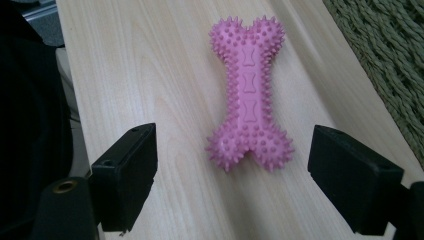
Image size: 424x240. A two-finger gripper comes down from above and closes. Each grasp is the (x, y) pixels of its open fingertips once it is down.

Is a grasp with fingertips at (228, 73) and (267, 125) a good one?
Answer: No

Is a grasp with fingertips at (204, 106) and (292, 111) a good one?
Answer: Yes

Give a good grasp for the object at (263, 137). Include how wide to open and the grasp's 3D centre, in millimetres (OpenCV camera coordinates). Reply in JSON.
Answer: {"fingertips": [[213, 96], [281, 95]], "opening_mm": 53, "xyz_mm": [28, -19, 172]}

